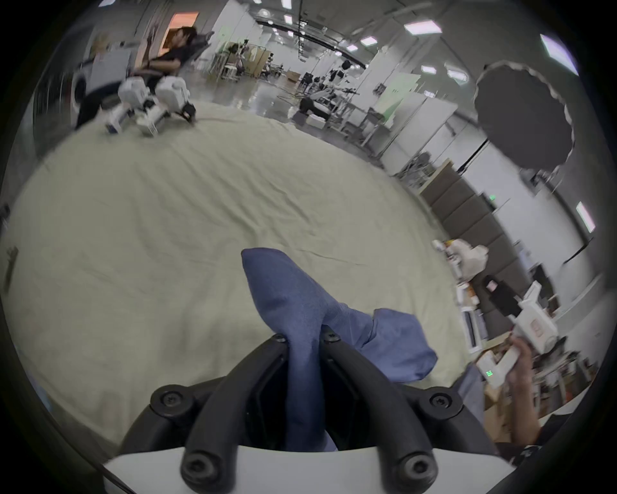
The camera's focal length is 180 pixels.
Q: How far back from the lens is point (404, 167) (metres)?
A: 2.423 metres
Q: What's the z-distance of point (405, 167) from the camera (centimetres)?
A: 240.9 centimetres
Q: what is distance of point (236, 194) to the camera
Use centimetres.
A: 36.6 centimetres
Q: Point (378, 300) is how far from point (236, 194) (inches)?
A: 15.3 inches
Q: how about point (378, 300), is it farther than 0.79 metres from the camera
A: no
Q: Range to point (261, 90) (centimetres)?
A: 334.5 centimetres
